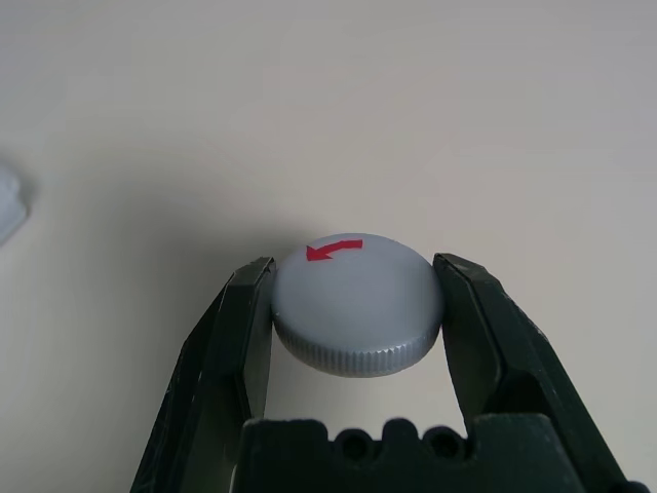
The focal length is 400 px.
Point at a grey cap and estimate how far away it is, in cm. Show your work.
Location: (358, 300)
Endpoints: (272, 305), (441, 305)
Size in pixels = 441 - 272 = 169 px
True size: about 4.6 cm
Distance from the camera = focal length * true size / size in pixels = 400 * 4.6 / 169 = 10.9 cm
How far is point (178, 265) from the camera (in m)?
0.19
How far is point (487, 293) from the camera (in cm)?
9.5
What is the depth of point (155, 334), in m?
0.18
